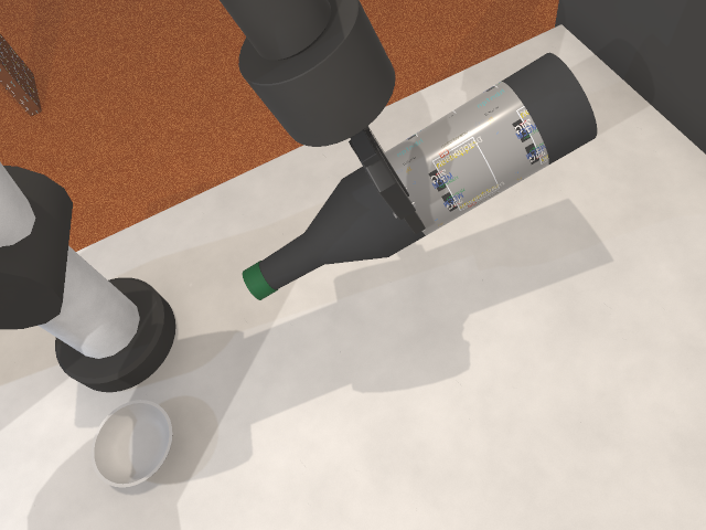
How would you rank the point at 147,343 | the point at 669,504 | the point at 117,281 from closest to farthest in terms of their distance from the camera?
the point at 669,504 < the point at 147,343 < the point at 117,281

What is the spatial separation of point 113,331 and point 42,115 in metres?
1.652

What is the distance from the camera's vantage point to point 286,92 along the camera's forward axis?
1.083ft

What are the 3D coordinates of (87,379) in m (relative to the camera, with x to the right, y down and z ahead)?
(-0.254, 0.109, 0.553)

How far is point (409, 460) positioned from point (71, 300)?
1.041 feet

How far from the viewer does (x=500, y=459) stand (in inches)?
19.23

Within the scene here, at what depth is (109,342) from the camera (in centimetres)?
54.5

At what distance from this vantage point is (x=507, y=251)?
58.5cm

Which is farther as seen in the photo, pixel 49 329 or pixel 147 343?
pixel 147 343

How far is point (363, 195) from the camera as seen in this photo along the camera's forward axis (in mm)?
446

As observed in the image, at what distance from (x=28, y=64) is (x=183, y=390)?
6.380 ft

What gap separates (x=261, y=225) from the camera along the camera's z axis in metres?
0.652

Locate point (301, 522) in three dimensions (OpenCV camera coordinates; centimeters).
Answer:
(-4.4, 21.9, 49.0)

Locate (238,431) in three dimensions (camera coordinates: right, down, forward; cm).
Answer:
(-10.7, 15.5, 53.8)

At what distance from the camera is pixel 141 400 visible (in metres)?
0.550

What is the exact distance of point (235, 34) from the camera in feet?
6.307

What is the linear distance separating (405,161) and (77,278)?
288 mm

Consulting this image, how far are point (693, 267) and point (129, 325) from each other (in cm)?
53.9

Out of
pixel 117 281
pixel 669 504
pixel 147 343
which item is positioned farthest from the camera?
pixel 117 281

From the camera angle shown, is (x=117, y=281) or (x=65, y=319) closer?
(x=65, y=319)

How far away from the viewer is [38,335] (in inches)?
24.75

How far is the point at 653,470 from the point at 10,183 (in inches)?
20.93

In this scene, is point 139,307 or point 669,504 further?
point 139,307
